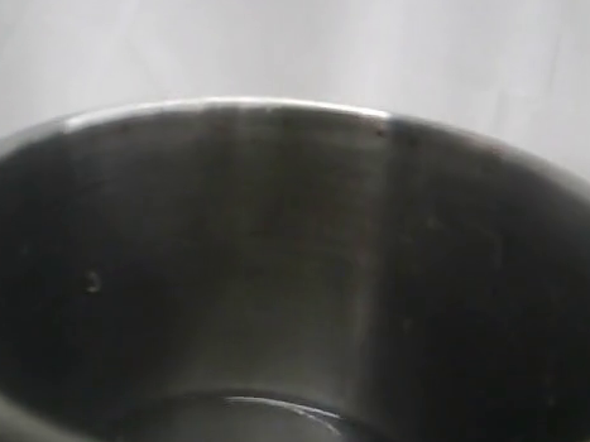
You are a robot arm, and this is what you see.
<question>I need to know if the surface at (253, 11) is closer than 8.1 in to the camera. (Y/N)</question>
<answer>N</answer>
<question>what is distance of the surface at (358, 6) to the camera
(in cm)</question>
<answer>33.1 cm</answer>
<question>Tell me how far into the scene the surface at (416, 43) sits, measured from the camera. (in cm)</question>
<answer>35.8 cm</answer>
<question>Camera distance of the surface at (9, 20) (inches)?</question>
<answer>10.3 in</answer>
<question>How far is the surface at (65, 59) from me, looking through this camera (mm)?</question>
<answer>280 mm</answer>
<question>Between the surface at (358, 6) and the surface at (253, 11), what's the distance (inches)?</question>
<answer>2.4 in</answer>
